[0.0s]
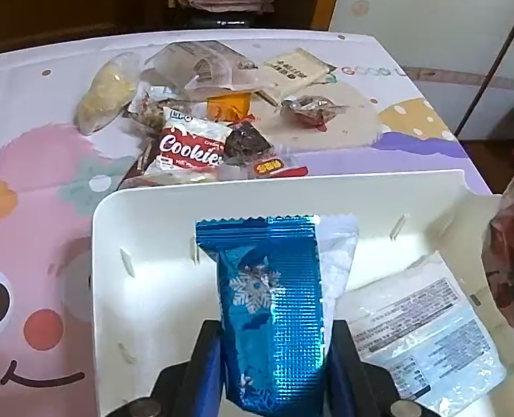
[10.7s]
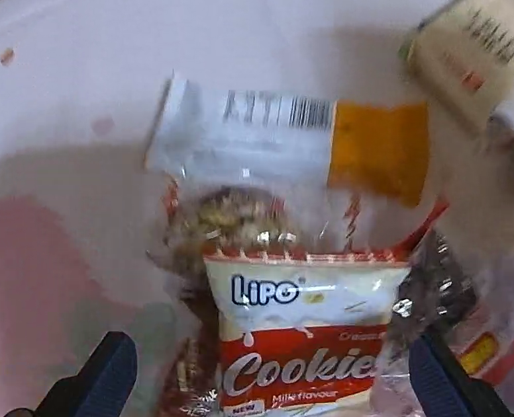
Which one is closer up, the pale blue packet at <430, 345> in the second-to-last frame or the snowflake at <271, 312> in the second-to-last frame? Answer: the snowflake
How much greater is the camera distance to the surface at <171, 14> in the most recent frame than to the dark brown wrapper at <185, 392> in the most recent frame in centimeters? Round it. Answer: 7 cm
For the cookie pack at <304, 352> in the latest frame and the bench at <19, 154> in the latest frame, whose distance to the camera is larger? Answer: the bench
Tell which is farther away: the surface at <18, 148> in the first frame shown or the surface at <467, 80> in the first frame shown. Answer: the surface at <467, 80> in the first frame shown
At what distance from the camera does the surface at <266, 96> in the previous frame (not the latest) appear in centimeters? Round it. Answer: 47 cm
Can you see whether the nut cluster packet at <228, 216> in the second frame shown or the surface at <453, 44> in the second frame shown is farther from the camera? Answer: the surface at <453, 44> in the second frame shown
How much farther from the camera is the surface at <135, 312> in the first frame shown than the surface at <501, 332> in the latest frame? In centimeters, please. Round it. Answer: 13 cm
